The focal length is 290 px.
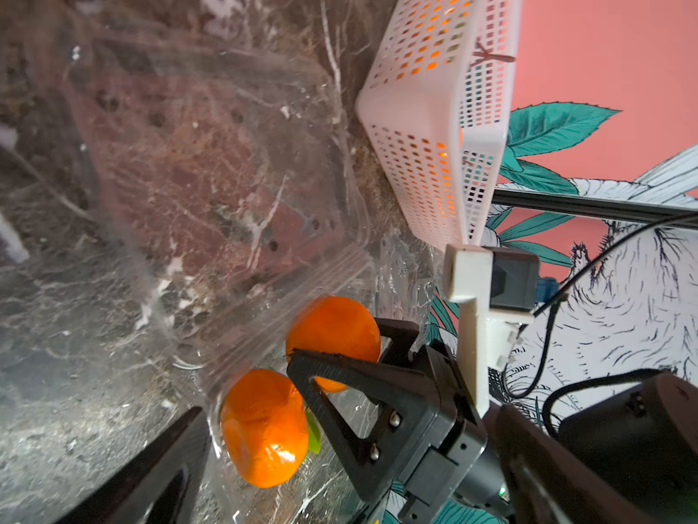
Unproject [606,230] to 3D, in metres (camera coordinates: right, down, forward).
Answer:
(0.623, -0.072, 0.708)

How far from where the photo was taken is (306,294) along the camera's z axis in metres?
0.28

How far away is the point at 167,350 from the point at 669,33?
0.62 metres

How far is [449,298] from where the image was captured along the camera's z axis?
172 millimetres

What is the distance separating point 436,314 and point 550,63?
22.70 inches

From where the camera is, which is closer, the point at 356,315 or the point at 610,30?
the point at 356,315

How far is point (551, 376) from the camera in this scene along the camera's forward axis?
689 millimetres

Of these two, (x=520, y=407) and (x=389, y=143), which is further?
(x=520, y=407)

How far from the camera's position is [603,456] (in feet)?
0.48

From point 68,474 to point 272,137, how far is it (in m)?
0.20

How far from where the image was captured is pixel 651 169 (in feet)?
1.88

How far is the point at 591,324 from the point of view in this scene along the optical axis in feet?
2.23

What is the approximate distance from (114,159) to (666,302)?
94.6 centimetres

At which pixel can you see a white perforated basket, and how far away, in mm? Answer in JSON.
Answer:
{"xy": [436, 136], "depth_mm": 228}

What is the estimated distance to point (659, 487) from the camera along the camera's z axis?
0.417 feet

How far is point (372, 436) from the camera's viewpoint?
16.5 cm

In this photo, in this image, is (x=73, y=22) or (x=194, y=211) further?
(x=194, y=211)

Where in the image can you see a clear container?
(219,182)

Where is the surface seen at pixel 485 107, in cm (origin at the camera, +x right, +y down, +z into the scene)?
(22.2, -23.5, 47.0)
